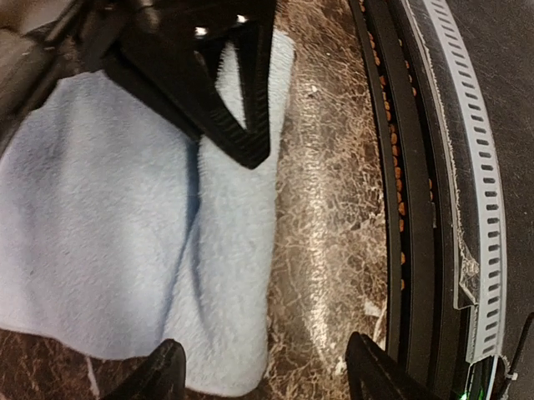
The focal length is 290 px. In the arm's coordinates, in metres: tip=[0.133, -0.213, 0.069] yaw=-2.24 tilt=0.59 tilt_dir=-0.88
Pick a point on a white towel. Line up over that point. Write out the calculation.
White towel: at (138, 232)
Going straight down, the gripper lands at: (260, 338)
Gap right in the image: about -0.058 m
Gap up in the image: about 0.045 m
Image right, in the arm's axes = (cos(yaw), sin(yaw)) = (cos(-2.24), sin(-2.24)) = (-0.620, -0.784)
Image up, in the arm's axes = (-sin(yaw), cos(yaw)) = (0.784, -0.620)
Move = gap right * image right + gap up * image up = -0.058 * (-0.620, -0.784) + 0.045 * (0.784, -0.620) = (0.071, 0.018) m
New position = tip + move = (0.133, -0.213) + (0.071, 0.018) = (0.204, -0.195) m
Length of the move = sqrt(0.071^2 + 0.018^2) = 0.073 m
Lined up before the move (within 0.02 m)? 0.073 >= 0.02, so no
